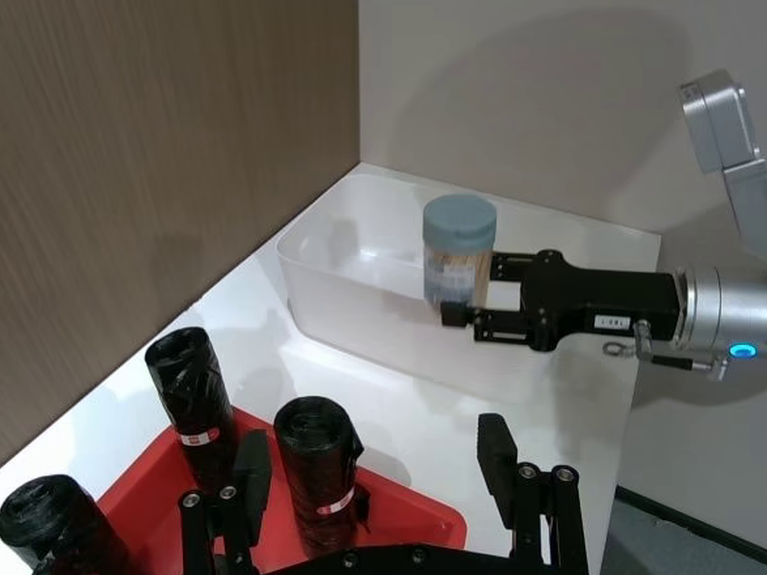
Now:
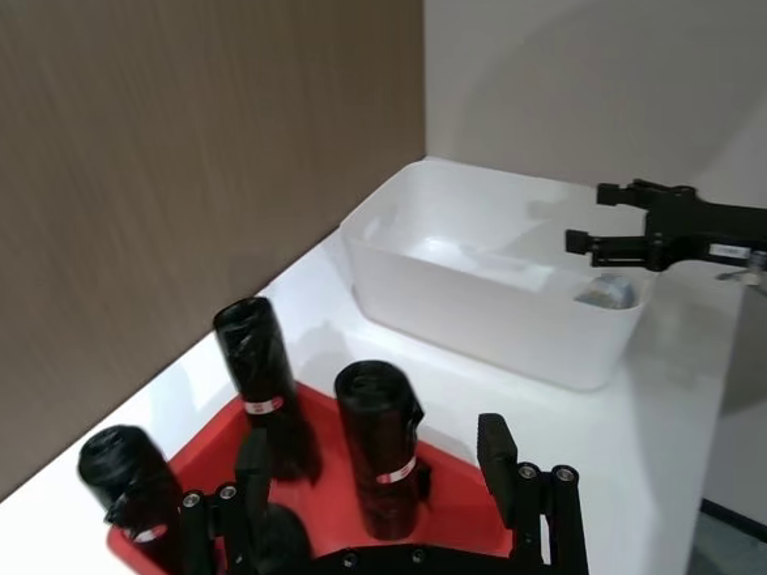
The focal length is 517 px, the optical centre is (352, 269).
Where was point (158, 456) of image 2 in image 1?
[89, 504]
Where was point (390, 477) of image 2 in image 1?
[329, 509]
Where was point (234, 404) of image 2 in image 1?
[167, 436]
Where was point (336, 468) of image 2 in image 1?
[274, 492]
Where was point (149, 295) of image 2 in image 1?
[73, 317]
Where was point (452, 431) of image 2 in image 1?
[388, 449]
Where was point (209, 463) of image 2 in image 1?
[142, 497]
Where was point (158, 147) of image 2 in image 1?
[82, 162]
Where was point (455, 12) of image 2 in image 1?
[389, 23]
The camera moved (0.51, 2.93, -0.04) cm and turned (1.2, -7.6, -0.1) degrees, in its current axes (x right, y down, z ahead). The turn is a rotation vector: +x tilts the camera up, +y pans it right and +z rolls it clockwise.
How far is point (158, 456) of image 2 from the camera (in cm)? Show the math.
In image 1: (89, 504)
Lens distortion: small
Without the rotation = (89, 504) rotated by (-1.2, 7.6, 0.1) degrees = (168, 503)
Parallax in y = 503 − 456 = 47 px
Pixels from centre = 503 − 269 = 234 px
Depth = (focal length × move down − pixels from centre × move ahead) / parallax = (517 × 2.93 − 234 × (-0.04)) / 47 = (1514.81 − (-9.36)) / 47 = 1524.17 / 47 = 32.4 cm
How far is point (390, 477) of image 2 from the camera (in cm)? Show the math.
In image 1: (329, 509)
Lens distortion: small
Without the rotation = (329, 509) rotated by (-1.2, 7.6, 0.1) degrees = (397, 523)
Parallax in y = 523 − 477 = 46 px
Pixels from centre = 523 − 269 = 254 px
Depth = (focal length × move down − pixels from centre × move ahead) / parallax = (517 × 2.93 − 254 × (-0.04)) / 46 = (1514.81 − (-10.16)) / 46 = 1524.97 / 46 = 33.2 cm
